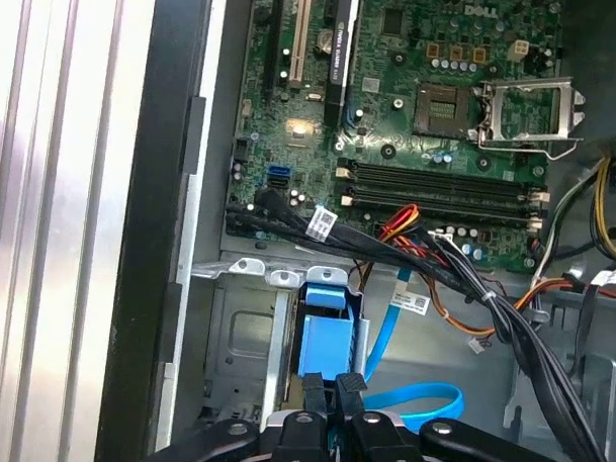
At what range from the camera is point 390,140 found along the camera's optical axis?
0.316 meters

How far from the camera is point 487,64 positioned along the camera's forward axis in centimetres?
31.8

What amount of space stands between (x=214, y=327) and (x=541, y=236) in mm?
270

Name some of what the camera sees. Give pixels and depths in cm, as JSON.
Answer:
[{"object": "grey perforated cage", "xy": [242, 336], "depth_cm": 32.2}]

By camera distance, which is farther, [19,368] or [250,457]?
[19,368]

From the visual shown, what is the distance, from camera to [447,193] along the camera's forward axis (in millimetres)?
306

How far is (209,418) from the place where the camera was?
1.003 feet

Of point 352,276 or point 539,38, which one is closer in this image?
point 352,276

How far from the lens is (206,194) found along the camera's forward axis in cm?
25.3

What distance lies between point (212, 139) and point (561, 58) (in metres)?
0.286

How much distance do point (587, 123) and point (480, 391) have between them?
0.218 metres

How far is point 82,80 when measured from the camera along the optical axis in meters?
0.338

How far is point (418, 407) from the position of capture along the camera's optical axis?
0.319m

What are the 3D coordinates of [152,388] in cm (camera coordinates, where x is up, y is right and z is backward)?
(-6.2, -6.1, -15.4)

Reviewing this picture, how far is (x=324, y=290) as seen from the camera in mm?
170

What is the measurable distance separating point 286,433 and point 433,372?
9.86 inches

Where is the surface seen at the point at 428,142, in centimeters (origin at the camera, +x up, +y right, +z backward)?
(7.0, 9.4, -31.6)

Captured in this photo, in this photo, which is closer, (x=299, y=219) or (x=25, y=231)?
(x=299, y=219)
